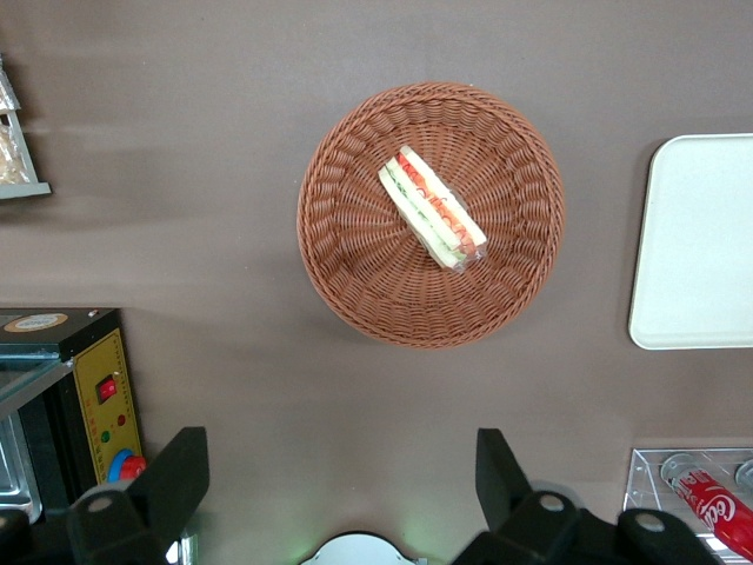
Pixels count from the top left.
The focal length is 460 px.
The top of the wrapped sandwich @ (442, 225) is 5.2 inches above the table.
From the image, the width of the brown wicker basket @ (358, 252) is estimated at 11.3 inches.
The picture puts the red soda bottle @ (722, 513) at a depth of 22.0 inches.
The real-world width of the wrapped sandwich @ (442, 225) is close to 2.1 inches.
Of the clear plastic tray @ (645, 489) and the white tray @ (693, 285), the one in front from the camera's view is the white tray.
